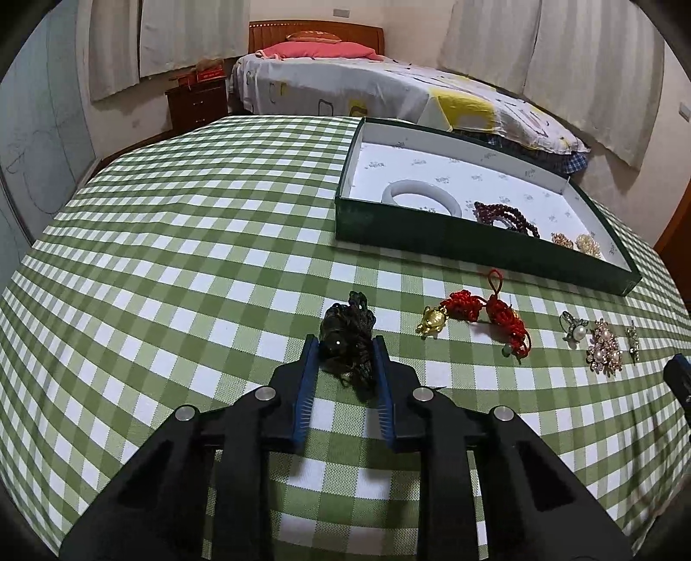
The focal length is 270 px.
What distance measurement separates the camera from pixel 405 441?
63mm

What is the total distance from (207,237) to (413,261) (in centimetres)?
14.6

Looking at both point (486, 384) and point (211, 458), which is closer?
point (211, 458)

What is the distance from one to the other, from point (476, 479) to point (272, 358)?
0.379 feet

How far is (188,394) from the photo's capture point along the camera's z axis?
0.102 metres

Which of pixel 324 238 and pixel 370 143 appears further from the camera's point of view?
pixel 370 143

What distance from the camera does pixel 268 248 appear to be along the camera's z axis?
17.0cm

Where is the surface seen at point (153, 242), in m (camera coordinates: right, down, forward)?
(-0.149, -0.028, 0.167)

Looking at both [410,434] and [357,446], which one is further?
[357,446]

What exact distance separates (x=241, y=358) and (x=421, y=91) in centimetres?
54.0

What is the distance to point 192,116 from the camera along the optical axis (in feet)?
4.643

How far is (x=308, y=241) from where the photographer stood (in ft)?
0.580

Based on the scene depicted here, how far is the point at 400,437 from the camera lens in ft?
0.208

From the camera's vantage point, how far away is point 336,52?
1417 millimetres

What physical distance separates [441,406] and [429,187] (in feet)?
0.652

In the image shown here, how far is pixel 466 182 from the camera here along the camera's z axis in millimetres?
257

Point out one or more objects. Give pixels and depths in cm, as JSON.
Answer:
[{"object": "checked tablecloth", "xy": [172, 268], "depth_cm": 15.2}, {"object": "green box", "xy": [475, 241], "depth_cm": 15.9}]

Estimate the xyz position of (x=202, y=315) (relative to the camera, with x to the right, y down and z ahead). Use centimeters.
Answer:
(-8.0, 2.1, 13.2)
